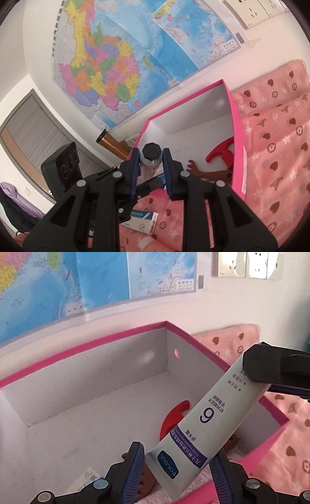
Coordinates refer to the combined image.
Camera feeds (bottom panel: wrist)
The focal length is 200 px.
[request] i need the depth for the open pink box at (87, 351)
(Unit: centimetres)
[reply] About 27.7 cm from the camera.
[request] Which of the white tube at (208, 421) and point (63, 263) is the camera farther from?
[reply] Looks like point (63, 263).
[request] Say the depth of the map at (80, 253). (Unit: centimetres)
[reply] It's 22.4 cm away.
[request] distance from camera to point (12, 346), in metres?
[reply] Roughly 0.243 m.
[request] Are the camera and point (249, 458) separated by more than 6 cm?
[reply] yes
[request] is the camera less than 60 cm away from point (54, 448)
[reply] yes
